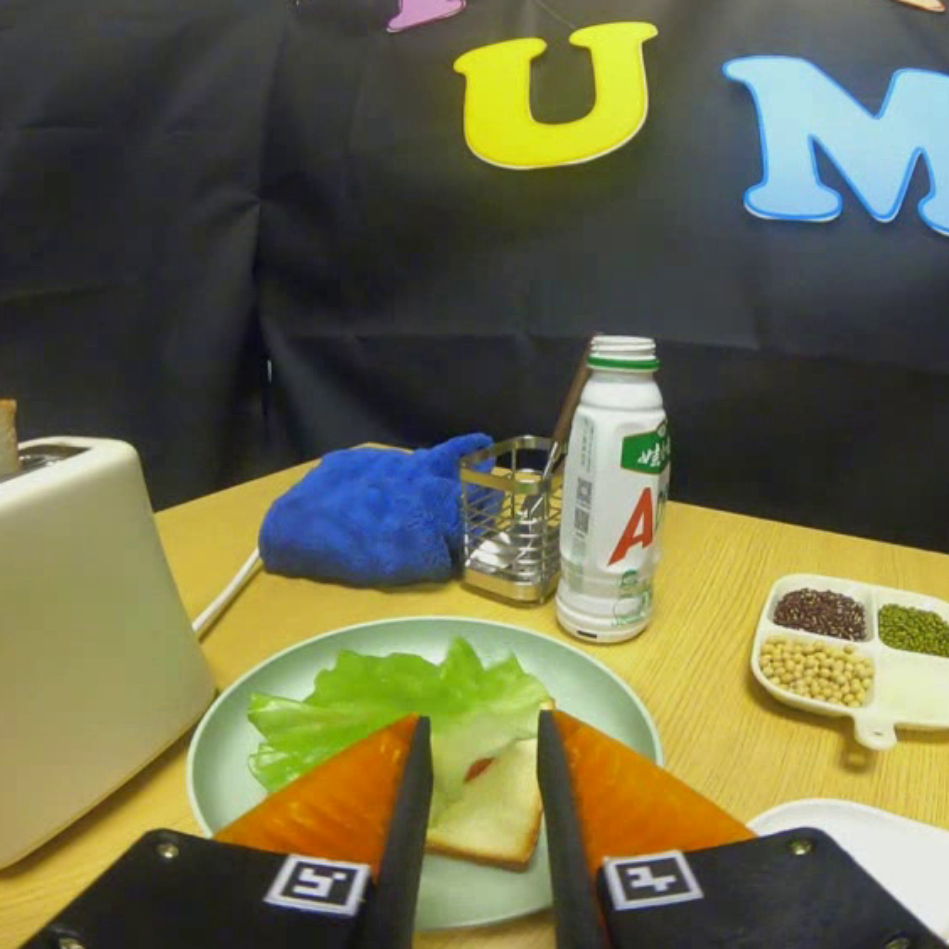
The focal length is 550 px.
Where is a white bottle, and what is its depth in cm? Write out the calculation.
Pixel: (621, 425)
Opposite edges: (564, 485), (667, 492)
Size in pixels = √((667 - 564)² + (492 - 485)²) = 103 px
True size ≈ 6.0 cm
Distance = focal length · true size / size in pixels = 550 · 6.0 / 103 = 32.0 cm
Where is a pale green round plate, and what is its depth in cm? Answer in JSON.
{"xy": [471, 892], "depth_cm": 15.8}
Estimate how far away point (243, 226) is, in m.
0.88
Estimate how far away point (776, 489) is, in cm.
60.8
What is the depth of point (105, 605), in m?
0.19
